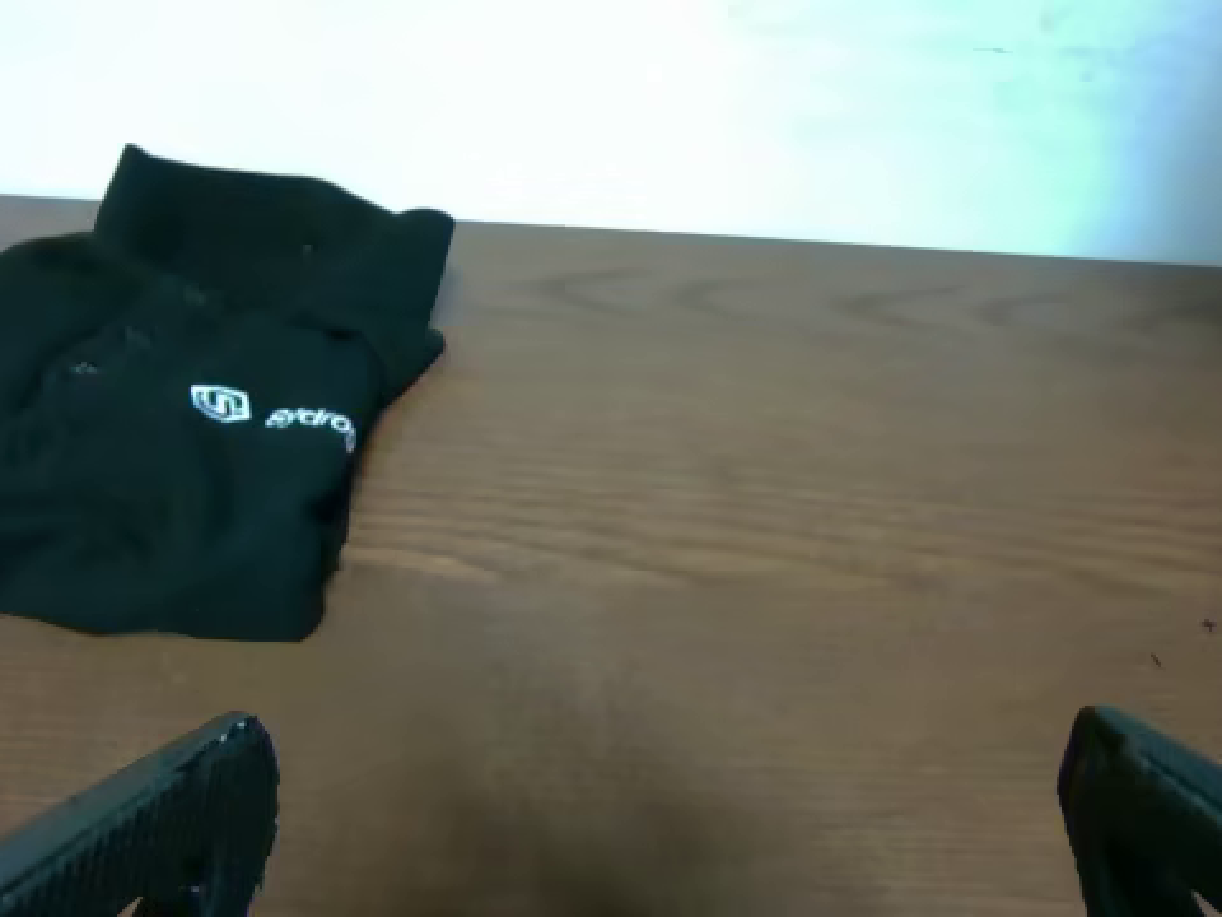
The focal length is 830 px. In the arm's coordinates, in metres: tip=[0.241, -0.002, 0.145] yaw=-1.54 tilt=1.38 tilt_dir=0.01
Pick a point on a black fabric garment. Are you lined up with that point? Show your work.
Black fabric garment: pixel (105, 408)
Going straight down, the gripper lands: below the picture
Gap right in the picture ≈ -0.206 m
Gap up in the picture ≈ 0.214 m
Picture right, in the arm's axes = (cos(yaw), sin(yaw)) = (cos(-1.54), sin(-1.54)) = (0.031, -1.000)
Picture up, in the arm's axes = (-sin(yaw), cos(yaw)) = (1.000, 0.031)
Move = gap right × picture right + gap up × picture up = -0.206 × (0.031, -1.000) + 0.214 × (1.000, 0.031) = (0.208, 0.213) m
Goal = tip + move = (0.241, -0.002) + (0.208, 0.213) = (0.449, 0.211) m
Distance to move = √(0.208² + 0.213²) = 0.298 m
Lined up (within 0.02 m)? 0.298 ≥ 0.02, so no
